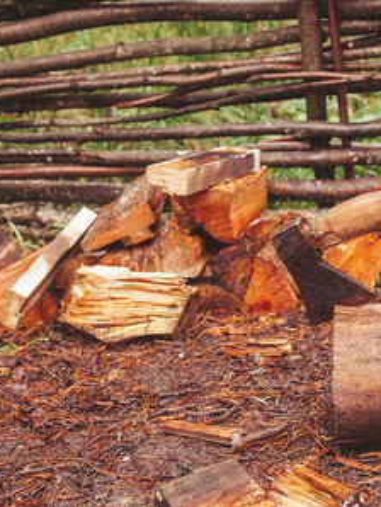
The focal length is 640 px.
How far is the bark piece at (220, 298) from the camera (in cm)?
293.8
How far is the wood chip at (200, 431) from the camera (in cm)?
201.8
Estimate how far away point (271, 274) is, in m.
2.867
